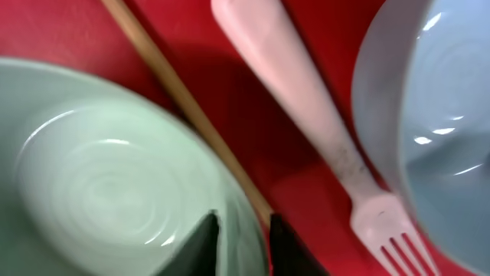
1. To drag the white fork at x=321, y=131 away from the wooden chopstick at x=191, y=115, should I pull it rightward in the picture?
yes
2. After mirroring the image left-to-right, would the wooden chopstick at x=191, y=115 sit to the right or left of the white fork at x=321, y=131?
right
